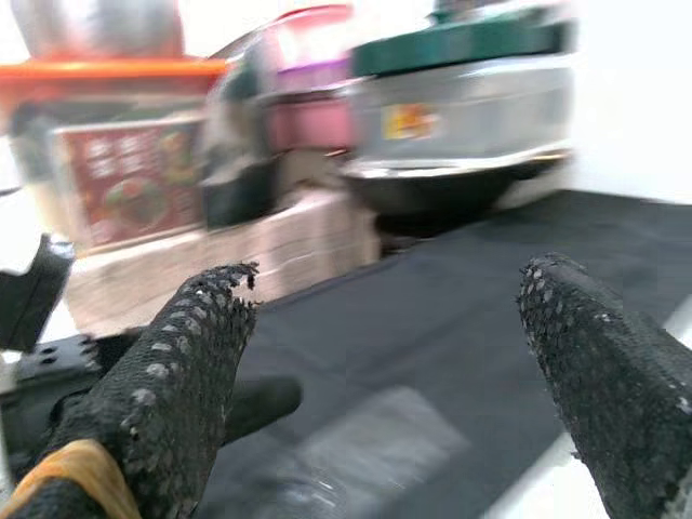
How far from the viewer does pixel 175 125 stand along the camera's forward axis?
66.0 centimetres

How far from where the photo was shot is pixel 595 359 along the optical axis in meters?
0.07

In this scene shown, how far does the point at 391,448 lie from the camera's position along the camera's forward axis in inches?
10.80

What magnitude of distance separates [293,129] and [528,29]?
1.505 feet

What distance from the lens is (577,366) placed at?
0.254 feet

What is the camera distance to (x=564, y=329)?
81 mm

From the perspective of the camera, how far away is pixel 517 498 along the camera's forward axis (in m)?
0.23

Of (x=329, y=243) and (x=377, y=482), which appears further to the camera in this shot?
(x=329, y=243)

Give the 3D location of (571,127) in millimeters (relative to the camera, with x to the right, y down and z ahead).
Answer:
(349, -198, 679)

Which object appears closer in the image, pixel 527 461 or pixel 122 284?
pixel 527 461

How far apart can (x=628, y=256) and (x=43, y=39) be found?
81.1cm

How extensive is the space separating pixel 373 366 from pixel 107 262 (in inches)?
17.63

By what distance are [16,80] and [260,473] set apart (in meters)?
0.58

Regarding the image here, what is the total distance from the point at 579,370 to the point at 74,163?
672 mm

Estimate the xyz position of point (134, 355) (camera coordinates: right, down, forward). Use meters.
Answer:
(-0.032, 0.015, 0.067)

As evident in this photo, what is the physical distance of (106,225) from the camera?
0.63 meters

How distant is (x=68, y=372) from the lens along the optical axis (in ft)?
0.59

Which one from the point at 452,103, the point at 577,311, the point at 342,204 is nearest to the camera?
the point at 577,311

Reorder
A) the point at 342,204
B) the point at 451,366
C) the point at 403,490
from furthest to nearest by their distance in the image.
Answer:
the point at 342,204 > the point at 451,366 > the point at 403,490

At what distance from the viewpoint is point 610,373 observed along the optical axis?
0.07 metres

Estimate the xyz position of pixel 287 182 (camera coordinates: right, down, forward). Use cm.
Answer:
(-11.0, -13.7, 83.2)

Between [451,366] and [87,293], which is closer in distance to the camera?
[451,366]

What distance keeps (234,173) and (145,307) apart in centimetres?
24.8
